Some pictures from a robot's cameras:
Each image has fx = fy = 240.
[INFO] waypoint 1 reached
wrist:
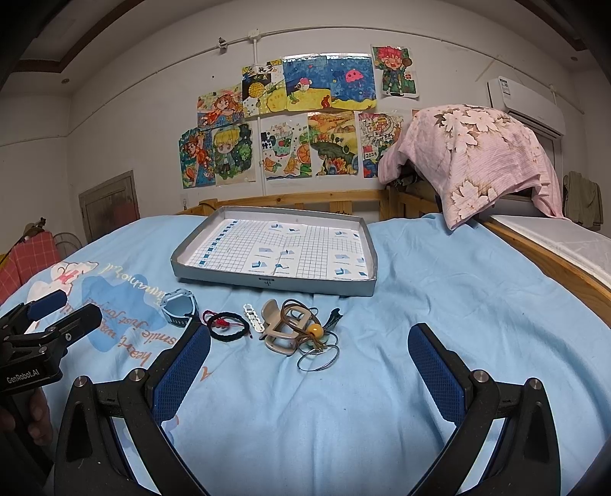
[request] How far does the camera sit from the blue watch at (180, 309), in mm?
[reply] 304
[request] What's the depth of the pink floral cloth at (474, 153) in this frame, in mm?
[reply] 414
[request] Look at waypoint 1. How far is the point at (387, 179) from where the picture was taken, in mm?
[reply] 1006
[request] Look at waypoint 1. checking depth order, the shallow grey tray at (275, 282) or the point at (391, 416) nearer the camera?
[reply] point at (391, 416)
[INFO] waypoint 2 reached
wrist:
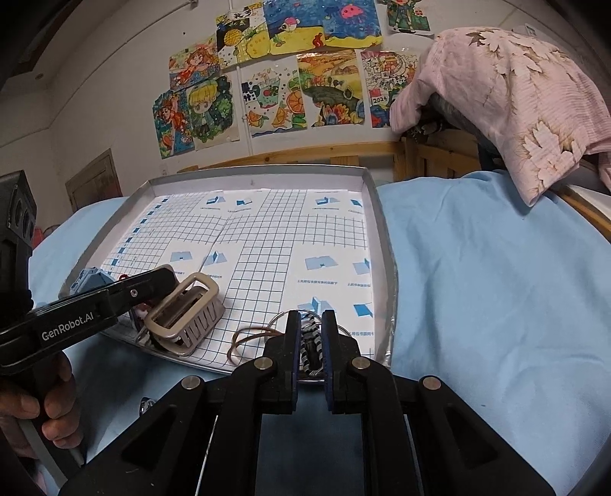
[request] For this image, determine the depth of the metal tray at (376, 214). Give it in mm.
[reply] 215
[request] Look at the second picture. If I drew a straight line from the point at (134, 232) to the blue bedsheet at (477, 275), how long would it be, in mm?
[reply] 386
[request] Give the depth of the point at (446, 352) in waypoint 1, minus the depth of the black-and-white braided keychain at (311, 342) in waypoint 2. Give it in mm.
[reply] -54
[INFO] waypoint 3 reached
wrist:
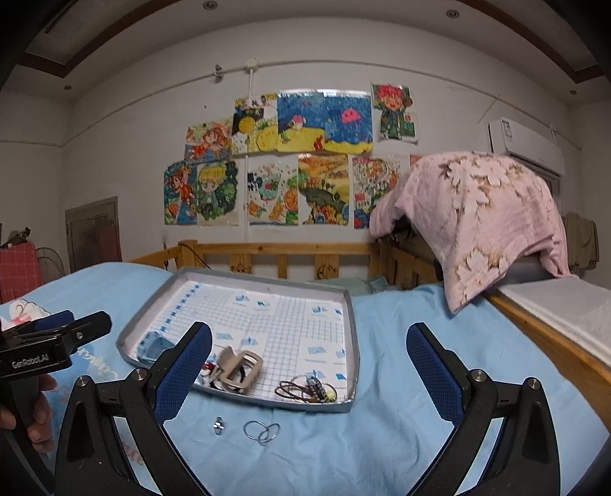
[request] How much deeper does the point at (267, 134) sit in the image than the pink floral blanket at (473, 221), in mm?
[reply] 727
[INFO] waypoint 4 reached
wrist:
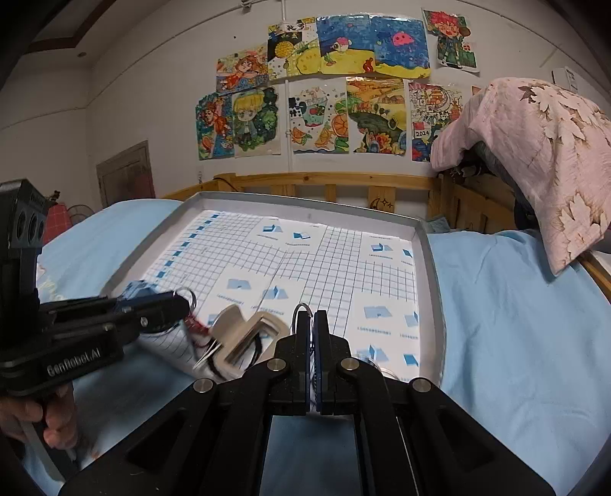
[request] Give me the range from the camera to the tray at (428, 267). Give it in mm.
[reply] 231
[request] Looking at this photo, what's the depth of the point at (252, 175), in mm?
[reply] 1088
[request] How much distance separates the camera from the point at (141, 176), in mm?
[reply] 1304
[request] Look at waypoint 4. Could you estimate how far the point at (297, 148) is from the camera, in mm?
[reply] 1004
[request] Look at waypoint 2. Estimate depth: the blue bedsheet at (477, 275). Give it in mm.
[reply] 136
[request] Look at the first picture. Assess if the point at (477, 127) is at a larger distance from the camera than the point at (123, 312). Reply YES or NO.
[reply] YES
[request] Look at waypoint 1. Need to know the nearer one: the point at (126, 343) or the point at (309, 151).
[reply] point at (126, 343)
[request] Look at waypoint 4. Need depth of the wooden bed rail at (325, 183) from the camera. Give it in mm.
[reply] 1001
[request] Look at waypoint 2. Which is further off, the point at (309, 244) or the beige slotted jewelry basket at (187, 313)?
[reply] point at (309, 244)
